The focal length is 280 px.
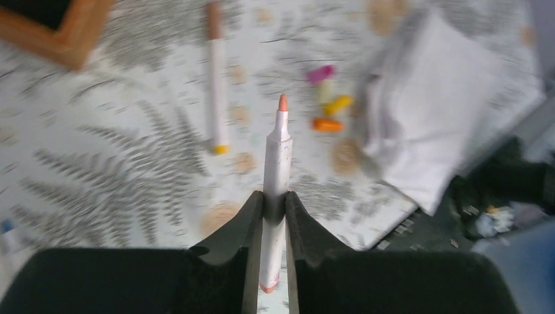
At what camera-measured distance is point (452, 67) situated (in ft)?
1.09

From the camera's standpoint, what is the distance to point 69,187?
0.19 metres

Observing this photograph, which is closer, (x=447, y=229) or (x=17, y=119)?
(x=17, y=119)

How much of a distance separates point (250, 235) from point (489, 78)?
414mm

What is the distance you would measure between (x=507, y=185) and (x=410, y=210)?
0.17m

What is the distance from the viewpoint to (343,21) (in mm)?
296

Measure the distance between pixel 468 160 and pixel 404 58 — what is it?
0.683ft

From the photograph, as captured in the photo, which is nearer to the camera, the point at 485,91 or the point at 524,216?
the point at 485,91

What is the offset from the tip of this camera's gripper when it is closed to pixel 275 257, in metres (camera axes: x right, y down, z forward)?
(0.001, 0.033, 0.003)

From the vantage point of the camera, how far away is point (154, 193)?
8.44 inches

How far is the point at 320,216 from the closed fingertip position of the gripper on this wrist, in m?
0.15

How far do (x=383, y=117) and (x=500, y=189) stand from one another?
0.834 feet

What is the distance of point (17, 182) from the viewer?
0.18m

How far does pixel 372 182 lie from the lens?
1.056 ft

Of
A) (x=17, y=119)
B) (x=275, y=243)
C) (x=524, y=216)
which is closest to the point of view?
(x=275, y=243)

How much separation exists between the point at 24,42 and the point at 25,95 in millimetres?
40

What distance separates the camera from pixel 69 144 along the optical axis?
0.619 ft

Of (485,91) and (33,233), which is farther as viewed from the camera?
(485,91)

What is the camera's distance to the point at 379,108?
0.975 ft

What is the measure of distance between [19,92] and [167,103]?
8.8 centimetres

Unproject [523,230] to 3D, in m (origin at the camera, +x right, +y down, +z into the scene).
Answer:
(0.435, 0.127, 0.495)

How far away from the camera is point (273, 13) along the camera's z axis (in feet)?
0.85

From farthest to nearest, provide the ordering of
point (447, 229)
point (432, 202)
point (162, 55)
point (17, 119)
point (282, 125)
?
point (447, 229) → point (432, 202) → point (162, 55) → point (17, 119) → point (282, 125)

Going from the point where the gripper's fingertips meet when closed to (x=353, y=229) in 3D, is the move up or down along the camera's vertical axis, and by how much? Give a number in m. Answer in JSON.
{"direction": "down", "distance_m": 0.058}

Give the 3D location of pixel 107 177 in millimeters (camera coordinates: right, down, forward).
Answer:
(-122, 13, 199)

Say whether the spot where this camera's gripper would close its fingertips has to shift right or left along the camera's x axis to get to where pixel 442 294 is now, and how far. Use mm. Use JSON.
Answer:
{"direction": "right", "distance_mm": 21}

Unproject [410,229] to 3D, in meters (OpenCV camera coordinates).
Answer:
(0.167, 0.089, 0.354)
